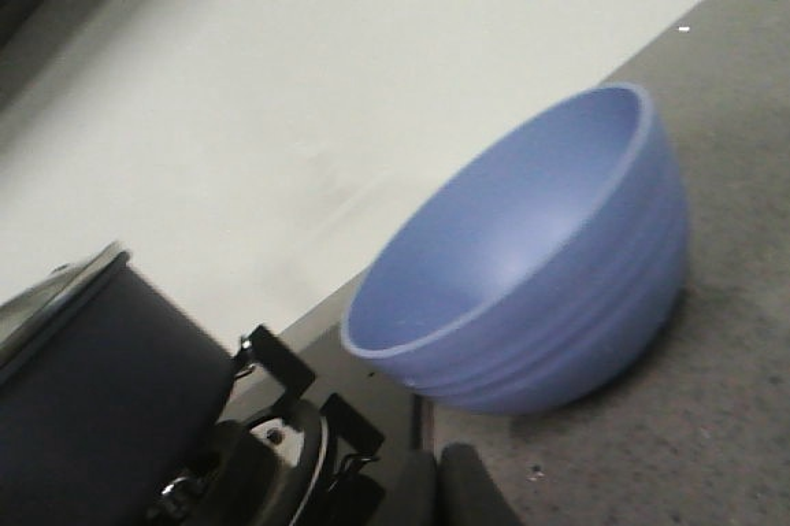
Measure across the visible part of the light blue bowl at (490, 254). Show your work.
Real span ≈ 11.6 cm
Opposite edges: (419, 390), (667, 142)
Span in pixels = sqrt((667 - 419)^2 + (390 - 142)^2) = 351 px
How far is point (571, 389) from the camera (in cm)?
23.1
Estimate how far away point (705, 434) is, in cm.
20.8
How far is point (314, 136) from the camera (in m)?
0.570
